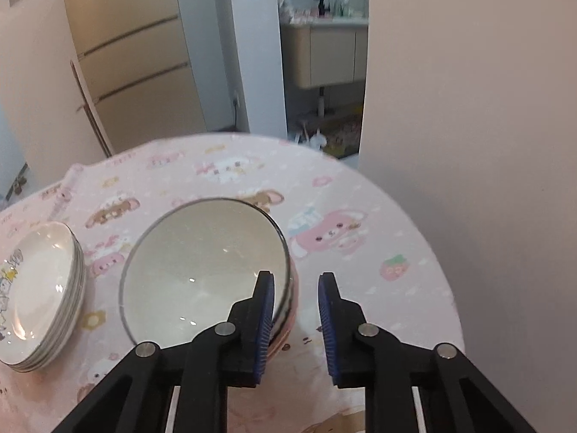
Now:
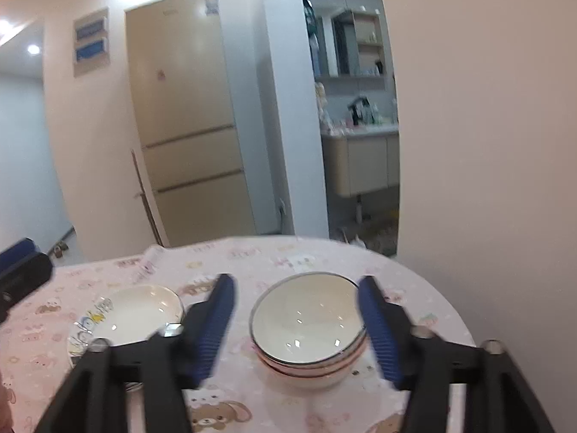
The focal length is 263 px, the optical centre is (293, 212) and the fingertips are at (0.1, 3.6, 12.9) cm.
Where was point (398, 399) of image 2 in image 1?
[340, 396]
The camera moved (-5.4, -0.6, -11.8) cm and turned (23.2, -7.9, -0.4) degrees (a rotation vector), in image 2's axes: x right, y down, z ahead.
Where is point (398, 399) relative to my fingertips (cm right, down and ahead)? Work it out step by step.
Match in image 1: (340, 396)
Lens distortion: large, but it mostly cancels out here
Corrected for the turn = (340, 396) rotated by (-23.2, 7.9, 0.4) degrees = (416, 656)
Disparity in y = 656 - 399 = 257 px
Pixels from centre = 656 - 212 = 444 px
Depth = (focal length * move down - pixels from centre * move ahead) / disparity = (263 * (-0.6) - 444 * (-11.8)) / 257 = (-157.8 - (-5239.2)) / 257 = 5081.4 / 257 = 19.8 cm
Right of the camera ~ 10.4 cm
Down from the camera ~ 18.7 cm
Offset = (right, down, depth) - fingertips = (10.4, 18.7, 19.8) - (0.1, 3.6, 12.9) = (10.3, 15.1, 6.9) cm
Would closing now pinch that exact spot? no
